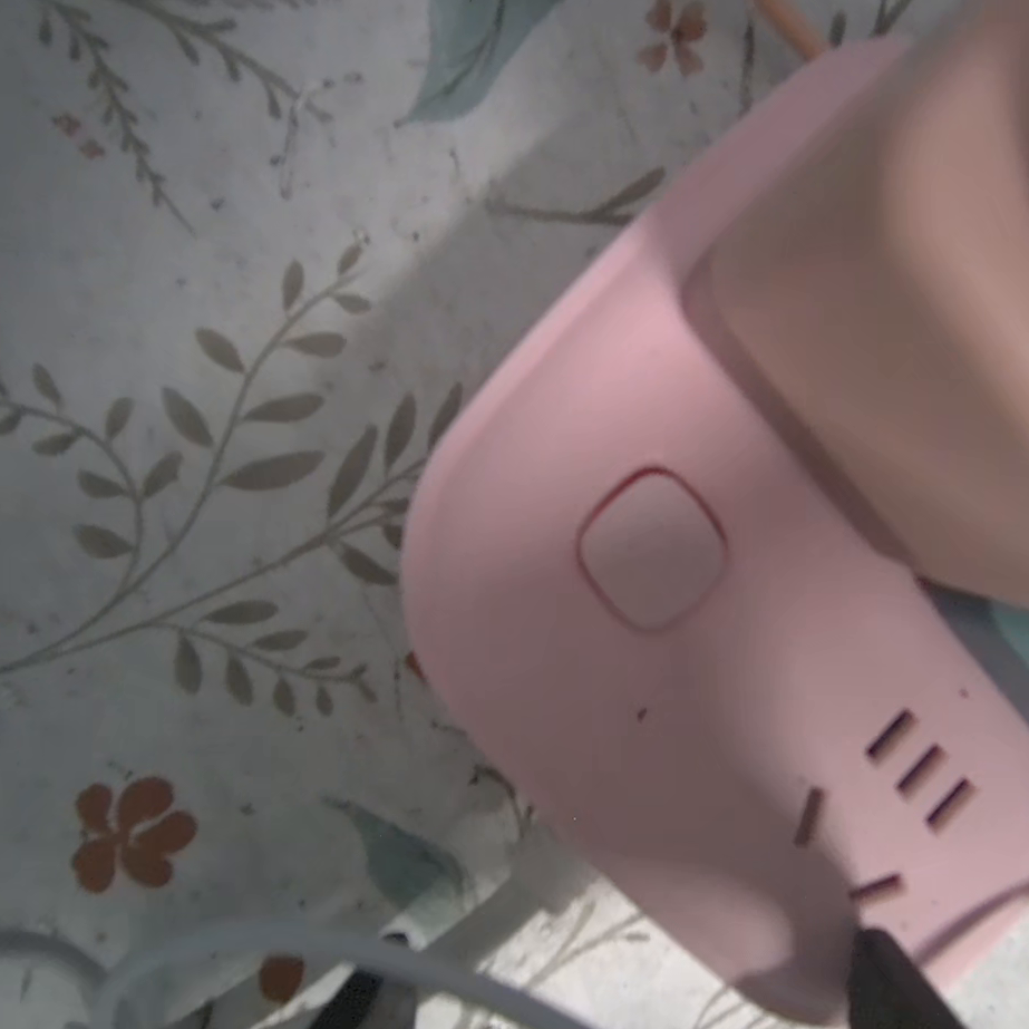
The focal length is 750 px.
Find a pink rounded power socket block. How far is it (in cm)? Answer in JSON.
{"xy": [720, 685], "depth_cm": 8.9}
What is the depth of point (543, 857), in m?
0.120
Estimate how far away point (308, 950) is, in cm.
10.9
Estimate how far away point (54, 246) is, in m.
0.097
